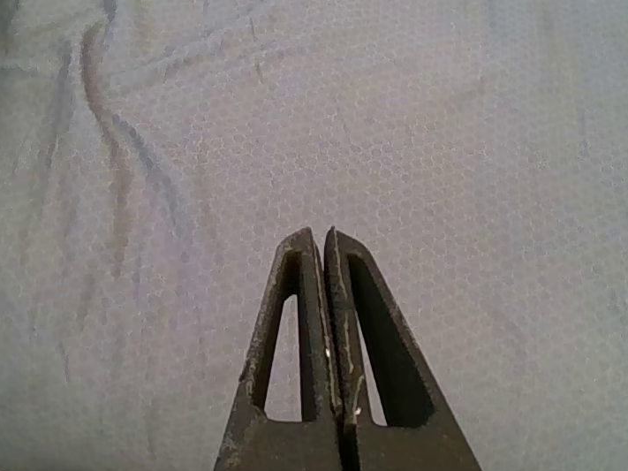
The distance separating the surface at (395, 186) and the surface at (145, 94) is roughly 167 mm.
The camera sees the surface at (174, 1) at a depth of 396 mm.
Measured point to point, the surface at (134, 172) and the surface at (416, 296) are 179 mm apart.
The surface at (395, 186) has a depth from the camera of 344 mm.
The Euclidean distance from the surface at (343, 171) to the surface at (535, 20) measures 184 mm.
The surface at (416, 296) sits 316 mm from the camera.
